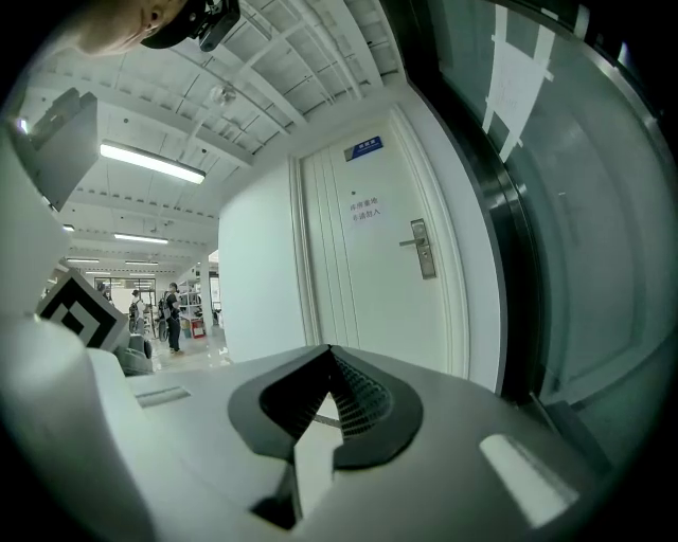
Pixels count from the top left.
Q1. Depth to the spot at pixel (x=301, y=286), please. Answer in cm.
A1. Looks like 118.2cm.

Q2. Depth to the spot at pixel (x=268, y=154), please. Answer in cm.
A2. Looks like 152.8cm.

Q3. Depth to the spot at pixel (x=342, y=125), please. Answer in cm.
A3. Looks like 107.9cm.

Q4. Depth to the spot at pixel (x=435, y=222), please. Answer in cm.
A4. Looks like 77.5cm.

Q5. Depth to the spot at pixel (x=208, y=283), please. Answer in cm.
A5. Looks like 427.5cm.

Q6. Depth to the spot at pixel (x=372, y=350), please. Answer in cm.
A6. Looks like 95.2cm.

